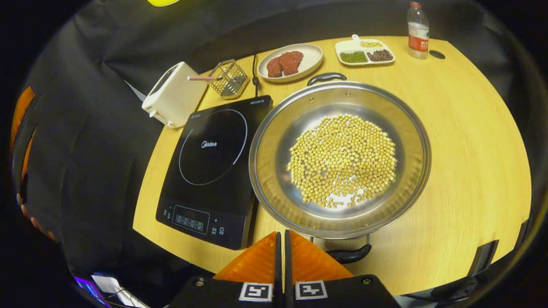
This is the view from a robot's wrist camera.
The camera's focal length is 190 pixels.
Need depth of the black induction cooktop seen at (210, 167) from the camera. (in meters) 0.356 m, roughly.
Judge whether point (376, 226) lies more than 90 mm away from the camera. yep
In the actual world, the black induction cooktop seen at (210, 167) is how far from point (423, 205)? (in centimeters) About 40.5 cm apart.
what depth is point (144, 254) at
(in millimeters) The depth is 568 mm.
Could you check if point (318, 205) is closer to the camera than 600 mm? yep
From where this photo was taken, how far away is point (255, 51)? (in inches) Estimated at 24.7 in.
